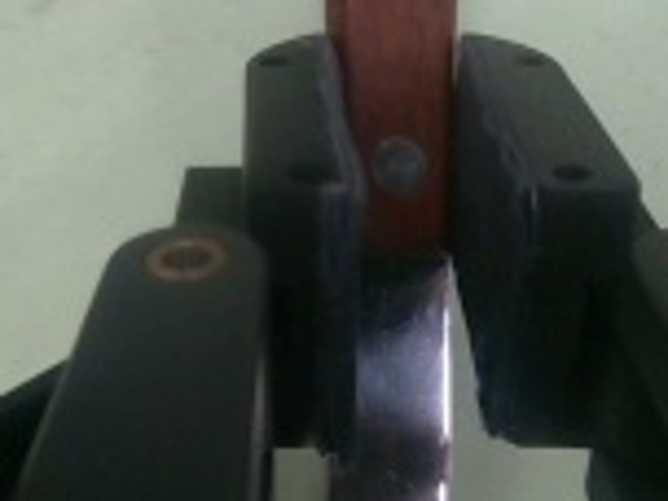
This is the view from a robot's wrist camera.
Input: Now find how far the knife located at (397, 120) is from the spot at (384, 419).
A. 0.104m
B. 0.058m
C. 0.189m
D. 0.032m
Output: D. 0.032m
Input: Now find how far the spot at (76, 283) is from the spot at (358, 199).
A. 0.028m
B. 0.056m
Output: B. 0.056m
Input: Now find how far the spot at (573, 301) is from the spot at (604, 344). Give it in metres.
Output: 0.005m
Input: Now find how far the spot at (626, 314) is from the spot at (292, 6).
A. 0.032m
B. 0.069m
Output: B. 0.069m
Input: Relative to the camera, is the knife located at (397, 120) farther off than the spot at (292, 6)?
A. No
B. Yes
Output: A. No
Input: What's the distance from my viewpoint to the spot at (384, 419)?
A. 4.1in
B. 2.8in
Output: A. 4.1in
